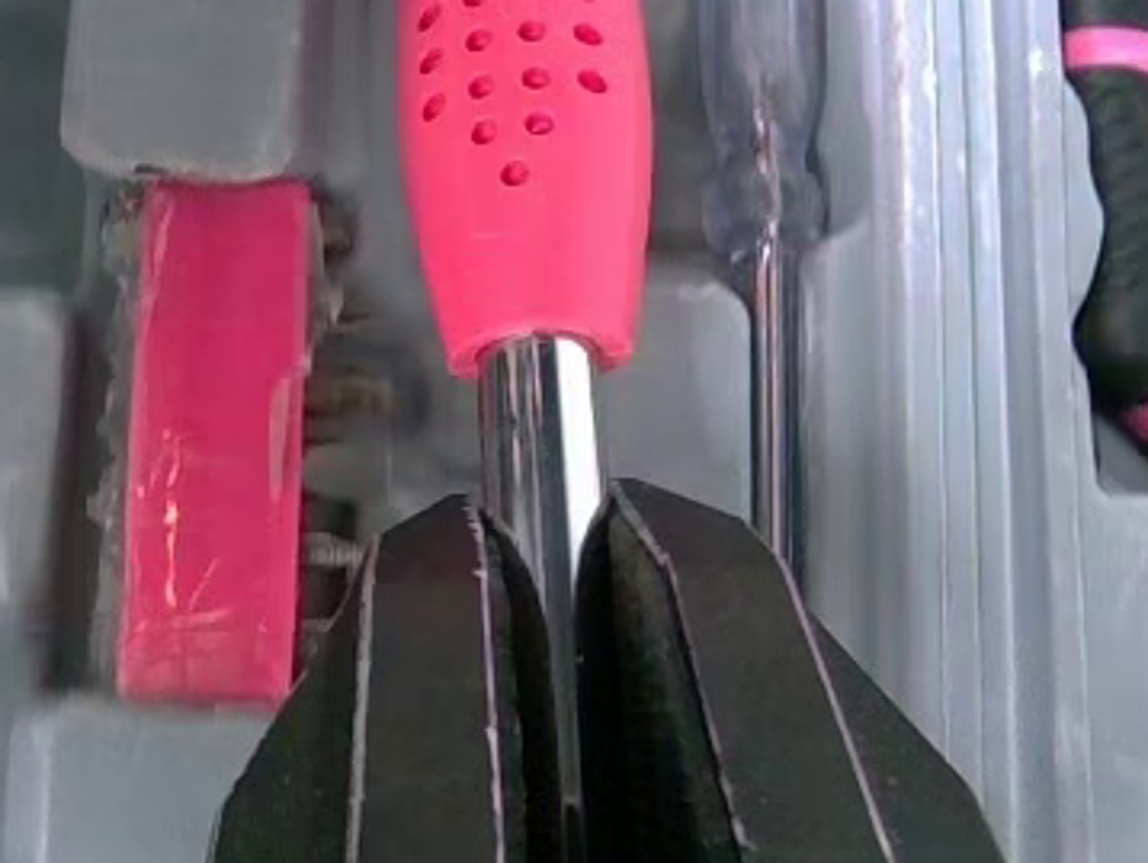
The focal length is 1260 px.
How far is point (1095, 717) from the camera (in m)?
0.119
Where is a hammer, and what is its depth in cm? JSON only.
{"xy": [517, 11], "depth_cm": 10.7}
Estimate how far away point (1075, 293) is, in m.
0.125
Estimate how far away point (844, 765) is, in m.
0.063
